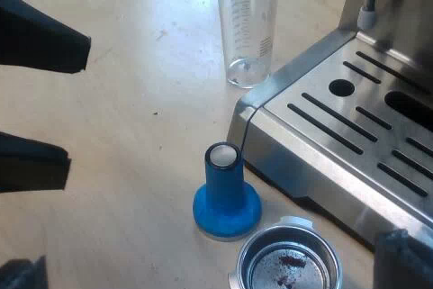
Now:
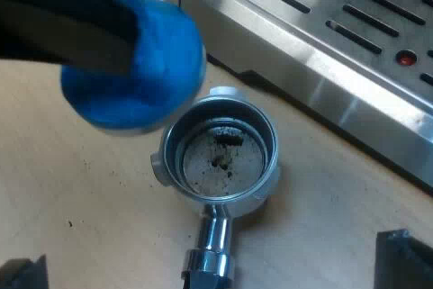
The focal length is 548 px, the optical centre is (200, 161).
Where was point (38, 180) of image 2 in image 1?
[109, 280]
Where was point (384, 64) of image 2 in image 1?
[430, 206]
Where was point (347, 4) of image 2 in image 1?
[395, 150]
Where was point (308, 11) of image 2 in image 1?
[361, 152]
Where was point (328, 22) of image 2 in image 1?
[379, 165]
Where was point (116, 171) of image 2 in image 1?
[181, 277]
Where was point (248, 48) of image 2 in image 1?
[306, 178]
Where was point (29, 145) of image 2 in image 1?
[102, 246]
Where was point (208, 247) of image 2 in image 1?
out of view
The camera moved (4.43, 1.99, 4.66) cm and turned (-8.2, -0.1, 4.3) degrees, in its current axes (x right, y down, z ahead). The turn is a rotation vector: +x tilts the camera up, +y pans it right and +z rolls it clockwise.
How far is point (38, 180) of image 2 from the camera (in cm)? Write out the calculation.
In image 1: (109, 280)
Lens distortion: small
Corrected for the turn = (109, 280) rotated by (8.2, 0.1, -4.3) degrees = (118, 206)
Shift in x = 118 - 38 = 80 px
Pixels from centre = 118 - 200 = -82 px
Depth = (focal length × move right - pixels from centre × move ahead) / shift = (548 × 4.43 - (-82) × 4.66) / 80 = (2427.64 - (-382.12)) / 80 = 2809.76 / 80 = 35.1 cm
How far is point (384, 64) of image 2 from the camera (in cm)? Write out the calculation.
In image 1: (430, 206)
Lens distortion: small
Corrected for the turn = (430, 206) rotated by (8.2, 0.1, -4.3) degrees = (431, 110)
Shift in x = 431 - 384 = 47 px
Pixels from centre = 431 - 200 = 231 px
Depth = (focal length × move right - pixels from centre × move ahead) / shift = (548 × 4.43 - 231 × 4.66) / 47 = (2427.64 - 1076.46) / 47 = 1351.18 / 47 = 28.7 cm
